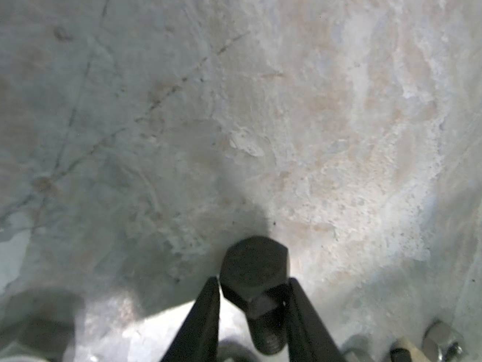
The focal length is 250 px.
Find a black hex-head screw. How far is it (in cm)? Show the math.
Pixel: (255, 261)
Edges: (223, 294), (287, 296)
Apparent size = sqrt((287 - 223)^2 + (296 - 294)^2) = 64 px
True size ≈ 2.2 cm
Depth = focal length * true size / apparent size = 250 * 2.2 / 64 = 8.6 cm
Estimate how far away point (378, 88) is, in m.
0.110
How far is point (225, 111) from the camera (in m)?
0.091
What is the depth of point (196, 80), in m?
0.086
